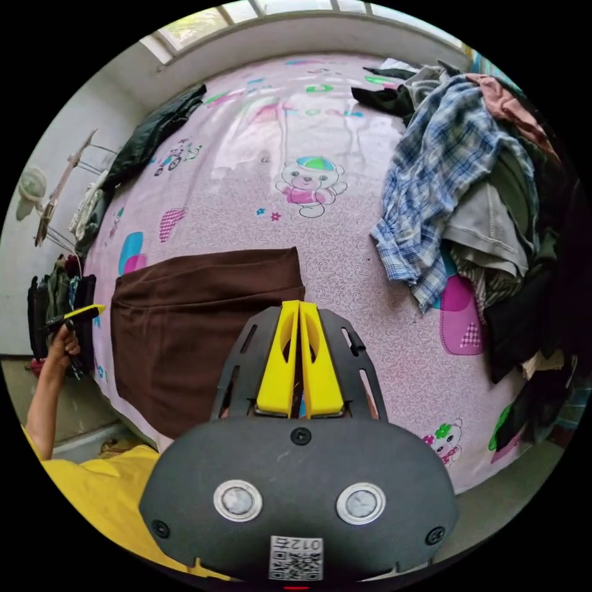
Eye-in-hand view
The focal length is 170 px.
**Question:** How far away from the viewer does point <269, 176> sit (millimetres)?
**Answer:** roughly 287 mm

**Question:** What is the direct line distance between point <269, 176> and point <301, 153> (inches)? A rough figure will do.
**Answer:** roughly 4 in

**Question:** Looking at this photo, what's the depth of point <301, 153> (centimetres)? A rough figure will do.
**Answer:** roughly 28 cm

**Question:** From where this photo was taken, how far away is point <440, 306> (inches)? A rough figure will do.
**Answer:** roughly 9 in

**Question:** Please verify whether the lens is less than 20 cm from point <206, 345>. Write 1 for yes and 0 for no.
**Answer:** 0

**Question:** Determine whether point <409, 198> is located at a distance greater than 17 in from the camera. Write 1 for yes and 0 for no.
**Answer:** 0

